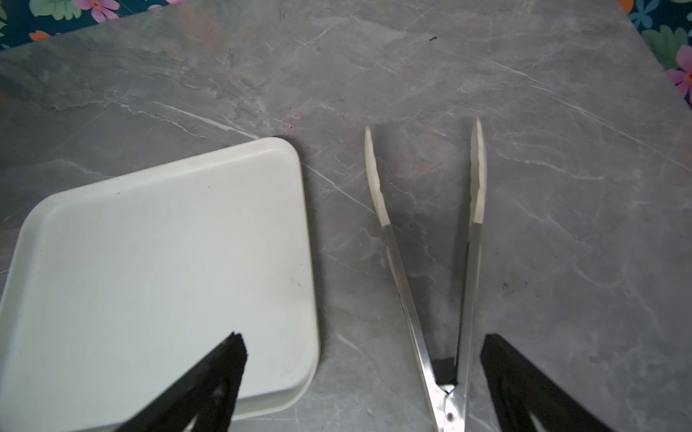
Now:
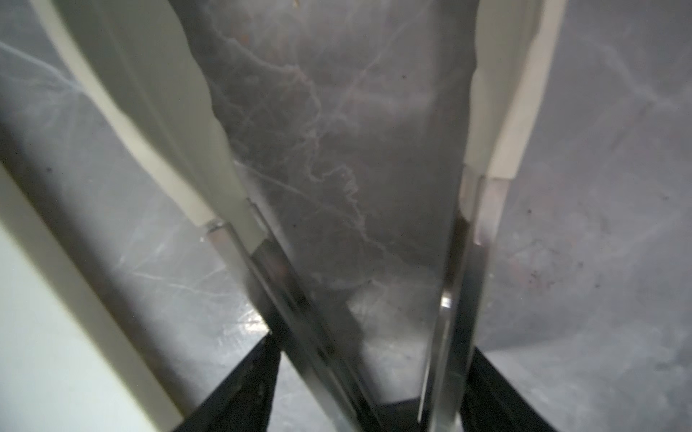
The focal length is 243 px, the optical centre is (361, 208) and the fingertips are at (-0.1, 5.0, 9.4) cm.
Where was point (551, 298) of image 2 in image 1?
[515, 299]
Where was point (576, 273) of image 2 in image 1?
[525, 287]
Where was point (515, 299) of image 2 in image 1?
[497, 297]
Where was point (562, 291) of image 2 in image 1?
[520, 296]
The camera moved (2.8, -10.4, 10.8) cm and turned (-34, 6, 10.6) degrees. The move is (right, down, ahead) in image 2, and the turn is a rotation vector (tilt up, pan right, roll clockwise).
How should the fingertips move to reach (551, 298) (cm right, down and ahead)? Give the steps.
In image 1: (515, 299)
Lens distortion: small
Without the rotation = (515, 299) rotated by (34, -6, -10.6) degrees = (480, 124)
Disparity in y = 124 - 298 = -174 px
Pixels from centre = 124 - 208 = -84 px
Depth = (focal length * move down - pixels from centre * move ahead) / disparity = (243 * (-10.4) - (-84) * 10.8) / (-174) = (-2527.2 - (-907.2)) / (-174) = -1620 / (-174) = 9.3 cm
Right of the camera ≈ 7.3 cm
Down from the camera ≈ 3.2 cm
Offset = (right, down, depth) - fingertips = (7.3, 3.2, 9.3) - (-0.1, 5.0, 9.4) = (7.4, -1.8, -0.1) cm
Is that point where the fingertips would close? no
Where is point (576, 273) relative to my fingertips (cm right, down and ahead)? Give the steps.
In image 1: (525, 287)
Lens distortion: small
Without the rotation = (525, 287) rotated by (34, -6, -10.6) degrees = (491, 110)
Disparity in y = 110 - 273 = -163 px
Pixels from centre = 110 - 208 = -98 px
Depth = (focal length * move down - pixels from centre * move ahead) / disparity = (243 * (-10.4) - (-98) * 10.8) / (-163) = (-2527.2 - (-1058.4)) / (-163) = -1468.8 / (-163) = 9.0 cm
Right of the camera = (x - centre x) * depth / focal length = (576 - 361) * 9.0 / 243 = 8.0 cm
Down from the camera = (y - centre y) * depth / focal length = (273 - 208) * 9.0 / 243 = 2.4 cm
Offset = (right, down, depth) - fingertips = (8.0, 2.4, 9.0) - (-0.1, 5.0, 9.4) = (8.1, -2.6, -0.4) cm
Is that point where the fingertips would close? no
